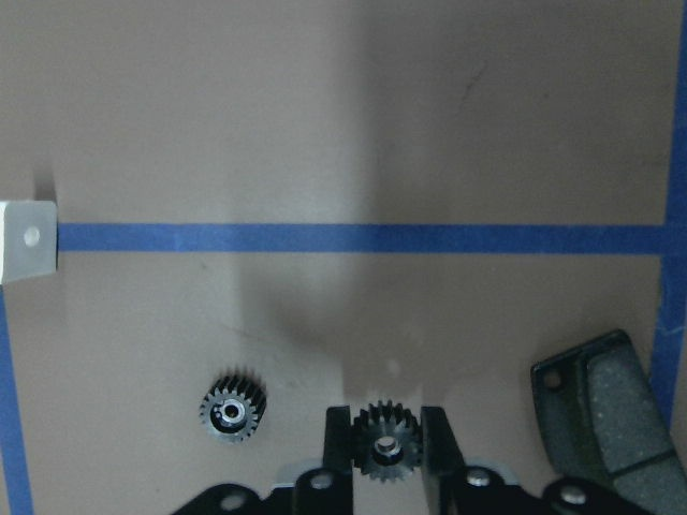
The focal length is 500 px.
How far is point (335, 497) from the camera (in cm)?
10.7
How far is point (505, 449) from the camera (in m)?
0.184
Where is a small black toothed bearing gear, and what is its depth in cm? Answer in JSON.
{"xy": [232, 408], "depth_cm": 18.0}
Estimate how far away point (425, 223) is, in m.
0.170
